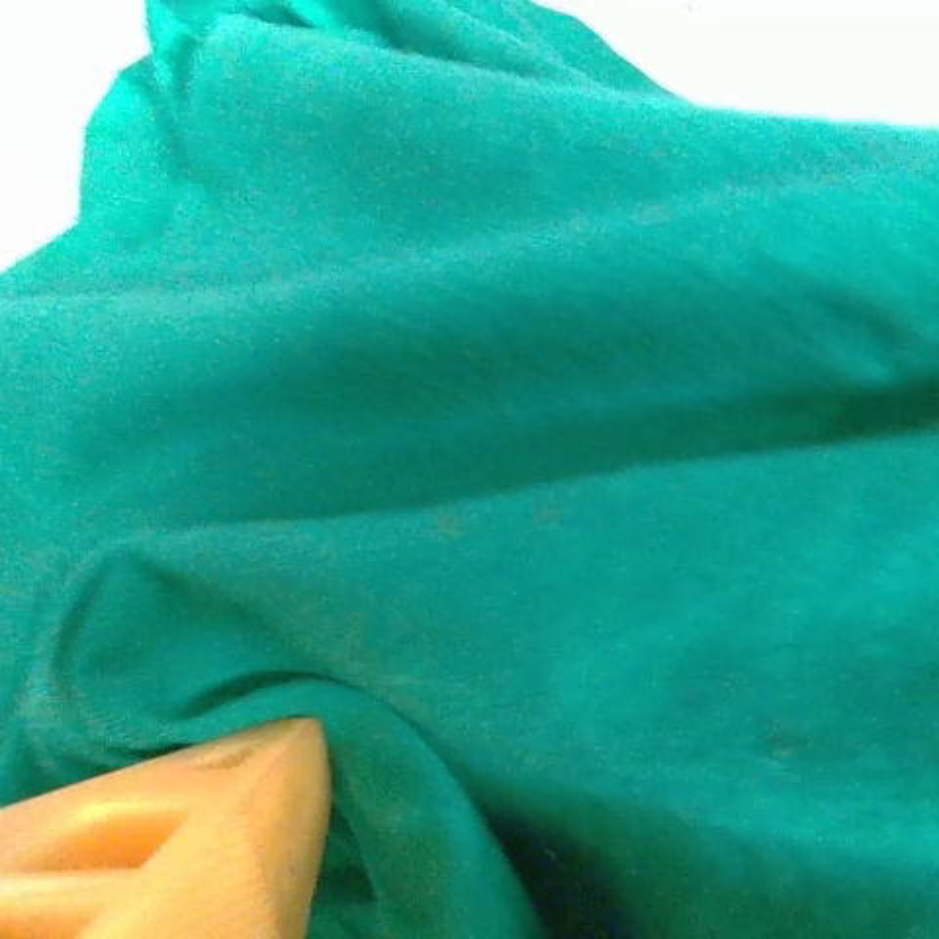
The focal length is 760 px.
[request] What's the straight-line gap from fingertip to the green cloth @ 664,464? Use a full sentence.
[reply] The distance separating the green cloth @ 664,464 from the fingertips is 0.047 m.
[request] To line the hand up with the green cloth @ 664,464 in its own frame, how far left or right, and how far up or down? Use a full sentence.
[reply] Aligning the claw with the green cloth @ 664,464 in gripper coordinates takes 0.018 m right and 0.021 m up.
